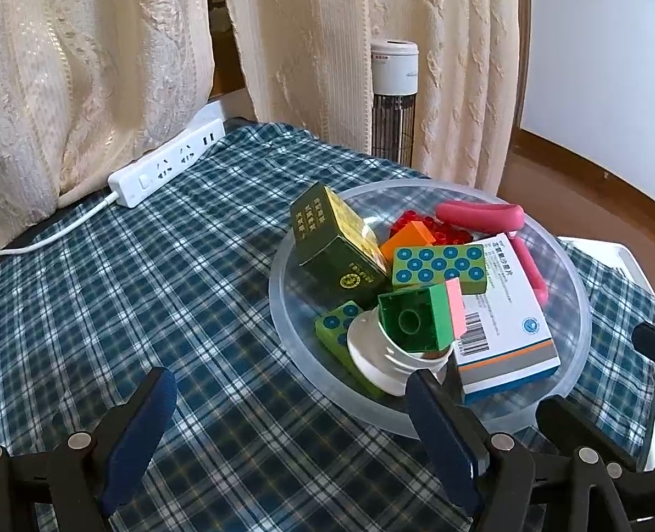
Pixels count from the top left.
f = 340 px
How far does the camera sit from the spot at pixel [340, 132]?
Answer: About 22.2 inches.
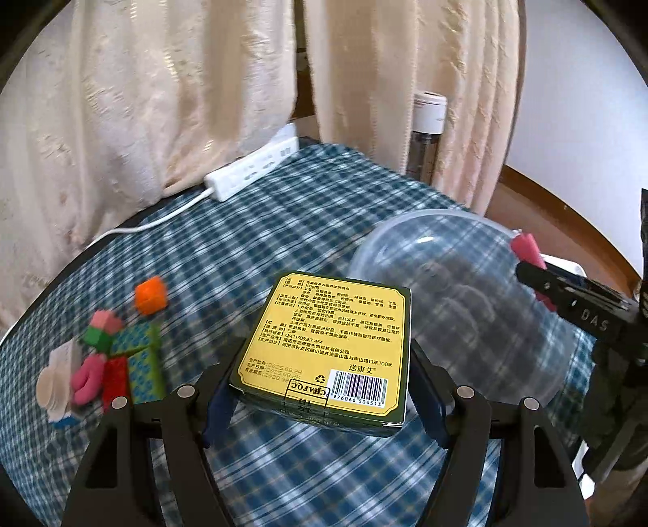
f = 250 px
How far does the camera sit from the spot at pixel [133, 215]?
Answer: About 13.7 inches.
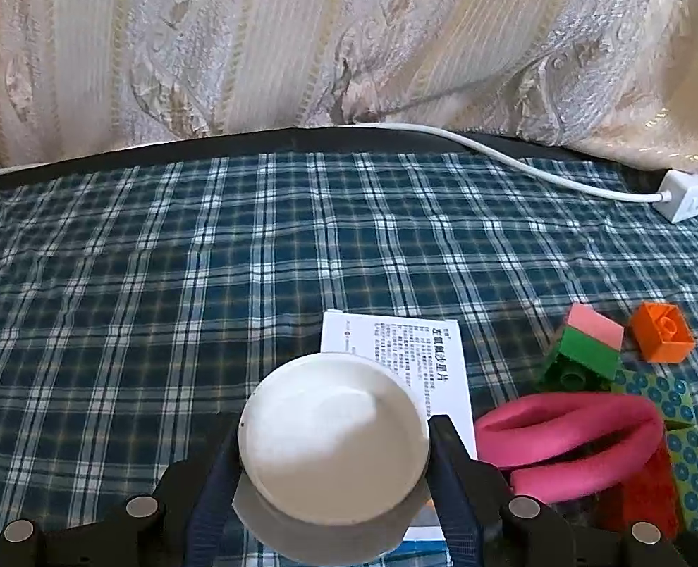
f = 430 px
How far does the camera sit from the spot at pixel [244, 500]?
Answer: About 4.2 inches.
